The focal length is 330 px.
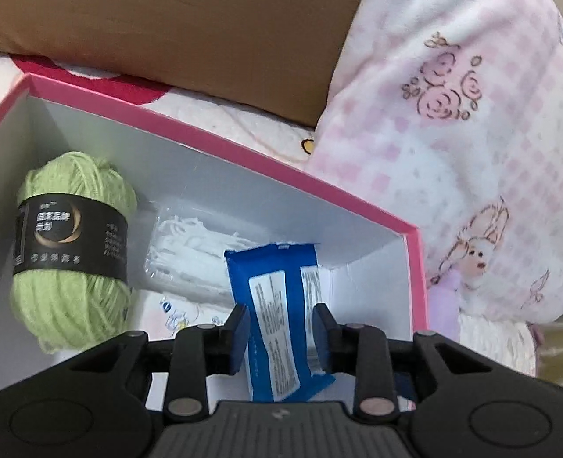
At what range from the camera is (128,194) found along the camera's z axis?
0.649 ft

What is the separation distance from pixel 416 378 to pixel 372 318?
0.17 m

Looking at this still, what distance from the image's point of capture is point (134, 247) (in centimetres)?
20.7

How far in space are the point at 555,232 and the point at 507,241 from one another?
0.11 meters

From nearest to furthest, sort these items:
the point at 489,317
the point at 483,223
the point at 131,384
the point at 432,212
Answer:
the point at 131,384
the point at 432,212
the point at 483,223
the point at 489,317

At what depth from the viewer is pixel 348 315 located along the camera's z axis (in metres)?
0.27

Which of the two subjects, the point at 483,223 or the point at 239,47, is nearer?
the point at 239,47

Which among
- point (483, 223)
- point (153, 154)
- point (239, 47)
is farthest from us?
point (483, 223)

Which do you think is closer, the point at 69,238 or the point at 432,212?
the point at 69,238

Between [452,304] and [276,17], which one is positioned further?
[452,304]

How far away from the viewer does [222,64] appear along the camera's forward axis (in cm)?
26.2

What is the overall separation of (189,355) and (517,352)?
0.63 m

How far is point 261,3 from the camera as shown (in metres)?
0.22

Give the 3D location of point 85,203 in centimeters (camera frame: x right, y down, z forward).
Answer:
(-10.7, -1.5, 15.7)

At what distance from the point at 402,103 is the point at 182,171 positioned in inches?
7.07

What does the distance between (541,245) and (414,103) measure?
0.988ft

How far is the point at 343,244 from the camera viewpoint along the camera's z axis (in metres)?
0.26

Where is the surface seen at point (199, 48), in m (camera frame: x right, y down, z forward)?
(-0.070, -0.155, 0.245)

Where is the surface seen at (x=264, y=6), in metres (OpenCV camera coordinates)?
(-0.013, -0.178, 0.220)

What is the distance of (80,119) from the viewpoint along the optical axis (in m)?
0.16

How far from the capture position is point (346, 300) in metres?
0.28

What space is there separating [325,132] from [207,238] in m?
0.13

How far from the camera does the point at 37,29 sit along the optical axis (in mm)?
189
